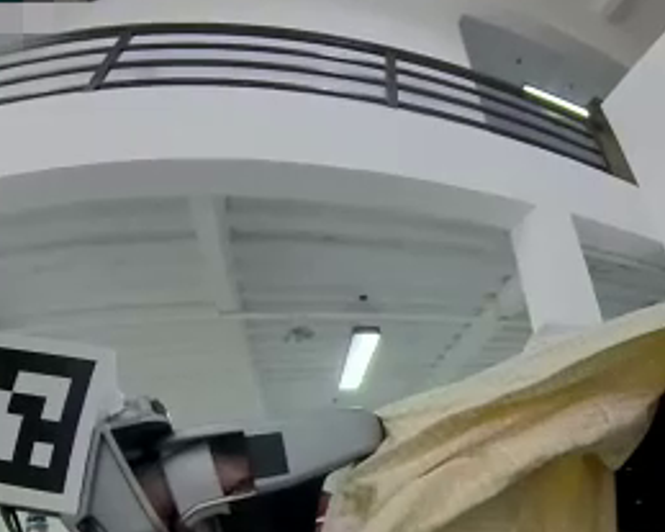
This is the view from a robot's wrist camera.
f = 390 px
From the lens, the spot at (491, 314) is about 10 feet away.
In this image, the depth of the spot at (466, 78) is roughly 9 feet.
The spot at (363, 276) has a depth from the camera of 9 feet.
